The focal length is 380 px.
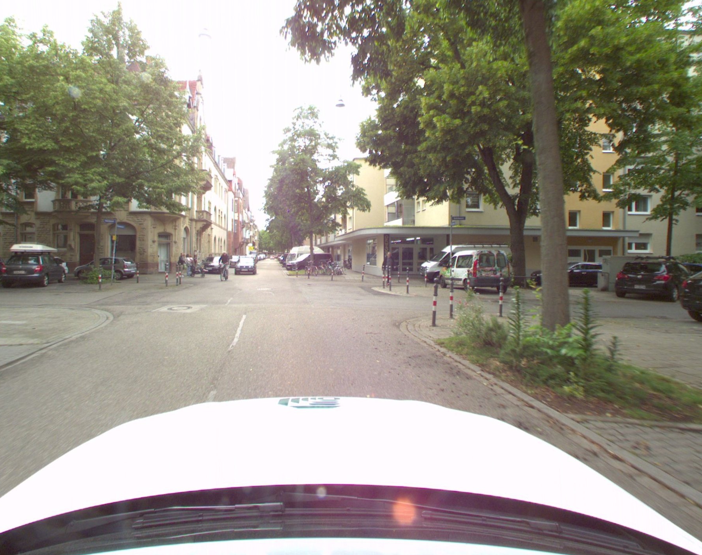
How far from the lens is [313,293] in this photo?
585 inches

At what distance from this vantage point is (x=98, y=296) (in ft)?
42.1

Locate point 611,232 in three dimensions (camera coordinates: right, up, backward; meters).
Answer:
(17.25, 3.07, -27.92)

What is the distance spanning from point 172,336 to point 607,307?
13046 millimetres

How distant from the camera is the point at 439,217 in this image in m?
28.6

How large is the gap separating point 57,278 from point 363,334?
1811cm

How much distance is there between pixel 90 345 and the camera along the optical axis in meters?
6.04

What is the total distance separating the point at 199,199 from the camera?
34.2m

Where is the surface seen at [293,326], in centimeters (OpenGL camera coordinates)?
(-122, -98, -781)

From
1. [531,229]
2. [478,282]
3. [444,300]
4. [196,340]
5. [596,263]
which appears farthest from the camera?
[531,229]

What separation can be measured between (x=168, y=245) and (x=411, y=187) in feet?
65.2

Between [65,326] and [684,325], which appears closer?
[65,326]

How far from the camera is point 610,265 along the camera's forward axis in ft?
61.3

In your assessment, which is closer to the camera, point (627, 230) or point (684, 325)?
point (684, 325)

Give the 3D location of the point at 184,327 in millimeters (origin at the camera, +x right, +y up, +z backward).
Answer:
(-3486, -1022, -7632)

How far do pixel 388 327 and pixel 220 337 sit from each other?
11.1 feet

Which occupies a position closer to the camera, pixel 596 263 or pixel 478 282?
pixel 478 282

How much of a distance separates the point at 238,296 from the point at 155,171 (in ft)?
34.0

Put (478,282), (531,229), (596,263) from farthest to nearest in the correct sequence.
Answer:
(531,229) → (596,263) → (478,282)

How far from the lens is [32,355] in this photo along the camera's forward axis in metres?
5.42

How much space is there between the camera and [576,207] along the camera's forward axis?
28832 mm

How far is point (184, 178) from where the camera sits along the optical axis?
58.6 feet

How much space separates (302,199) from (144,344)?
26.4 meters
